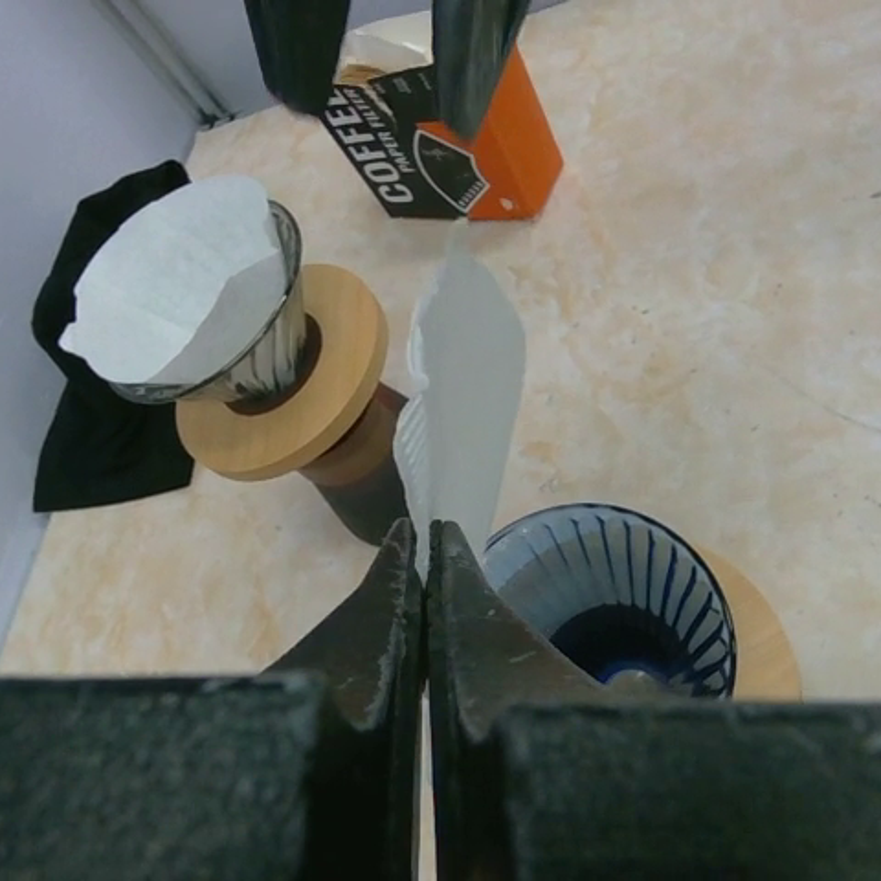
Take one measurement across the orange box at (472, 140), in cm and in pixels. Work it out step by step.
True size ≈ 14.7 cm
Edges: (349, 160), (550, 128)
Size in pixels = √((550 - 349)² + (160 - 128)²) = 204 px
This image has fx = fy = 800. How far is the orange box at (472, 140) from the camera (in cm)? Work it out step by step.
Depth = focal length × true size / size in pixels = 800 × 14.7 / 204 = 57.6 cm
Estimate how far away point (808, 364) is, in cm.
41.8
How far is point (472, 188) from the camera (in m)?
0.555
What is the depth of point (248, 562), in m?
0.533
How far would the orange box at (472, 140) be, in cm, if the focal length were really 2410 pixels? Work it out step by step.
Depth = focal length × true size / size in pixels = 2410 × 14.7 / 204 = 173.7 cm
